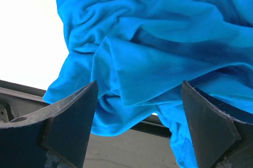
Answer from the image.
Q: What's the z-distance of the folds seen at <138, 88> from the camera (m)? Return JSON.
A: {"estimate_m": 0.168}
